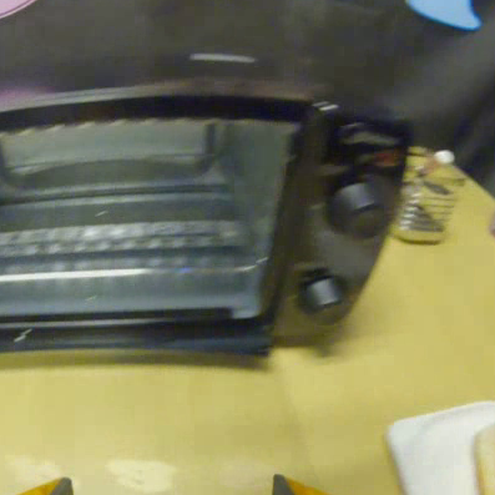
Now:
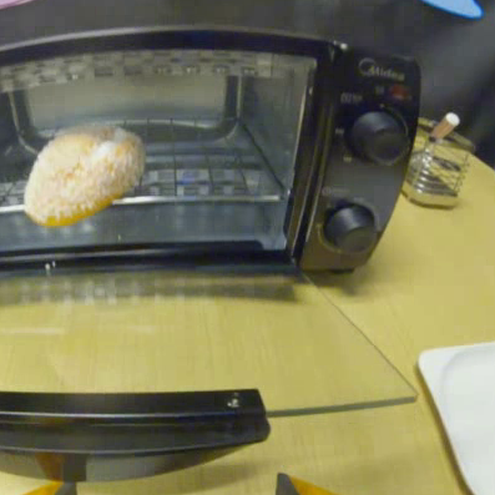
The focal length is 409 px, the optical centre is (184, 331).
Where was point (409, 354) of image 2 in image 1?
[379, 425]
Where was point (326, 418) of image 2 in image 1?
hidden
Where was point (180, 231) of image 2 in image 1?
[151, 296]
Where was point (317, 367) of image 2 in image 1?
[285, 440]
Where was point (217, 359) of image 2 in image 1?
[186, 435]
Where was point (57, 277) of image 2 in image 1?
[30, 343]
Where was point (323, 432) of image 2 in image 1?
out of view
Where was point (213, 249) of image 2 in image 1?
[184, 320]
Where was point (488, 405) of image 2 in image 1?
[455, 472]
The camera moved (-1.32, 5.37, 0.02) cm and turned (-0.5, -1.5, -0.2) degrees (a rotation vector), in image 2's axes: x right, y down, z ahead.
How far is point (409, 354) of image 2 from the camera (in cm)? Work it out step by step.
Same point in image 1: (379, 425)
Lens distortion: too large to triangulate
Depth by eye ≈ 26.0 cm
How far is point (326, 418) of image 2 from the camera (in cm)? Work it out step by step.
Same point in image 1: hidden, so can't triangulate
Depth by eye ≈ 22.8 cm
